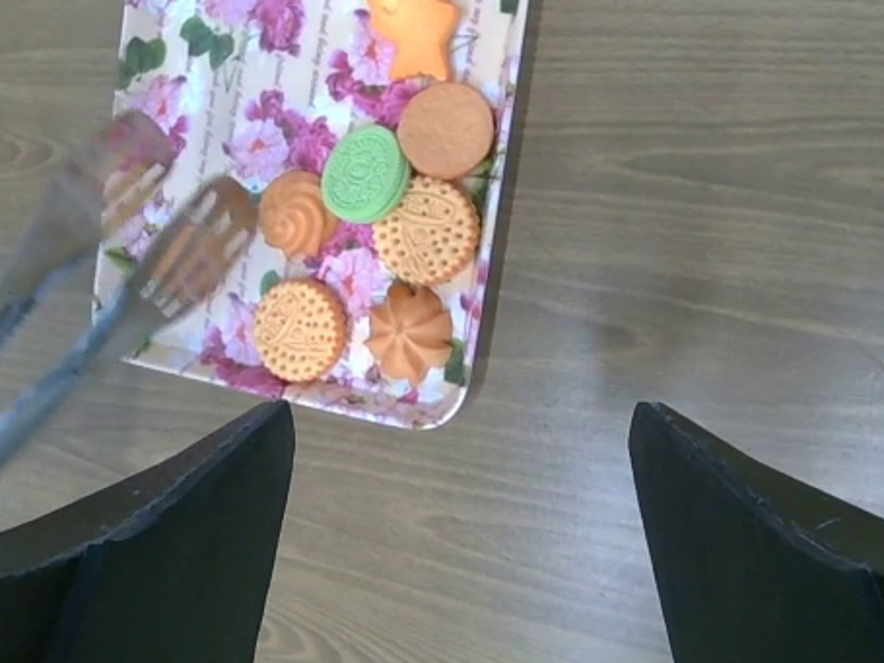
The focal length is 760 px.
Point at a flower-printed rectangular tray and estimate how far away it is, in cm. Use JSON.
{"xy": [253, 59], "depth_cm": 36.9}
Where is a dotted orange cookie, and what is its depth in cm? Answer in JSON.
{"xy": [426, 240], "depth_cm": 32.8}
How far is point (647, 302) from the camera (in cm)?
31.0
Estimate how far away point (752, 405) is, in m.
0.297
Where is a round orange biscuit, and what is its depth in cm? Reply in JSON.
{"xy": [447, 119], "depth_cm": 32.2}
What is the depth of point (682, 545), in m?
0.116
